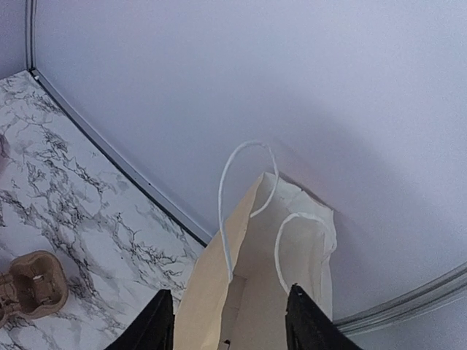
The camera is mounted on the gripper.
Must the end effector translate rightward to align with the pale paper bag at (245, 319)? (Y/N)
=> Y
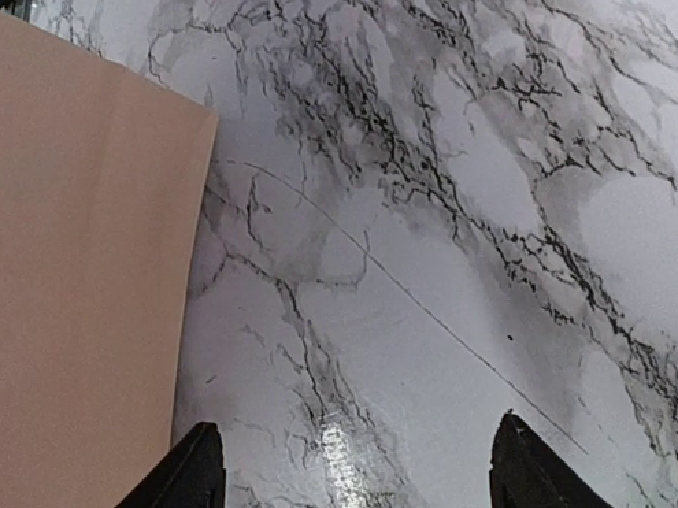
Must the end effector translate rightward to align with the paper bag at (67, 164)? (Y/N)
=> N
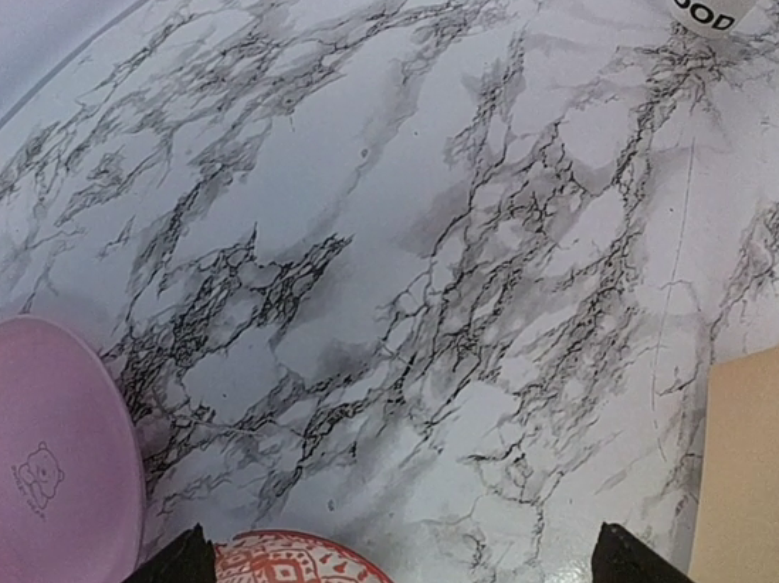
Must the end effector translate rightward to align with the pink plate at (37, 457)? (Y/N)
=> N
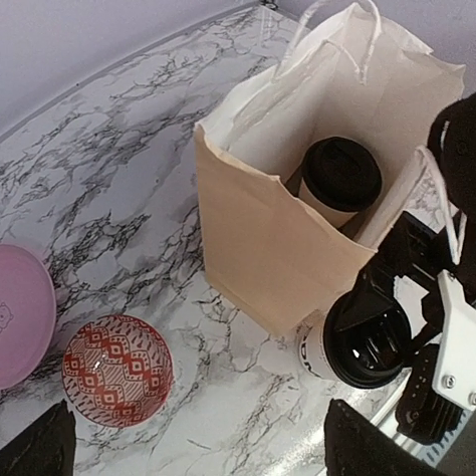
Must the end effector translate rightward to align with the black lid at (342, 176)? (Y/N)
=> Y
